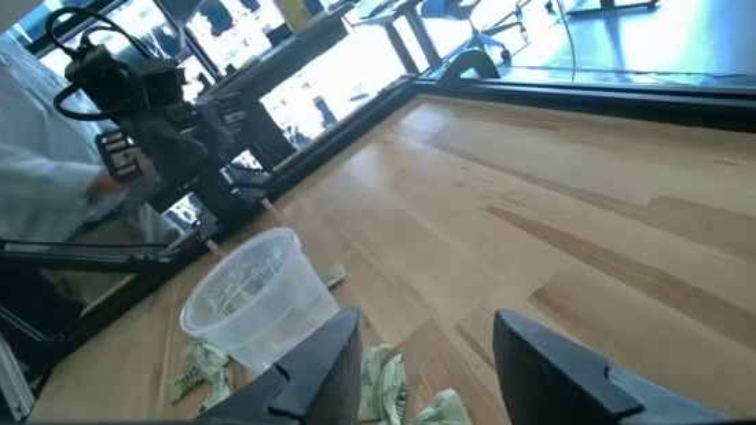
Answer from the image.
For the green-and-white packet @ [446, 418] to line up with the gripper, a person would need to move it in this view to the left.
In image terms, the vertical direction the green-and-white packet must move to reach the round plastic cup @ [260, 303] is up.
Horizontal direction the round plastic cup must be moved in the image to align with the gripper: right.
